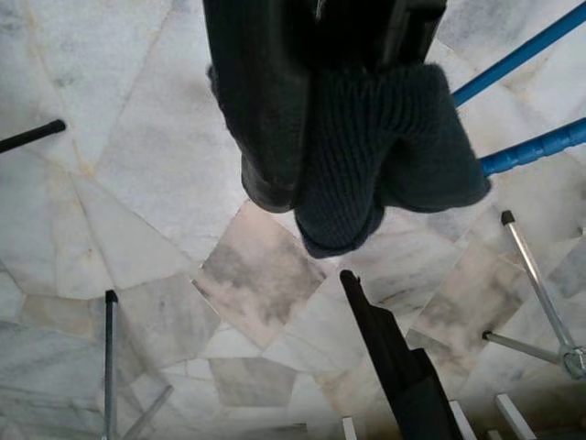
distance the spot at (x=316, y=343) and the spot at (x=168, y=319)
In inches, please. It's about 14.6 inches.
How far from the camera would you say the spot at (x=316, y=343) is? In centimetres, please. Around 94.8 centimetres.
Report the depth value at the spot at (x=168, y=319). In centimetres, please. Looks like 89.8 centimetres.
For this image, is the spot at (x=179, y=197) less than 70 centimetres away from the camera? No.
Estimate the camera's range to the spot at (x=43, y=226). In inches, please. Estimated at 36.1 inches.
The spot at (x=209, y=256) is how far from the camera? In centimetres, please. Depth: 88.2 centimetres.
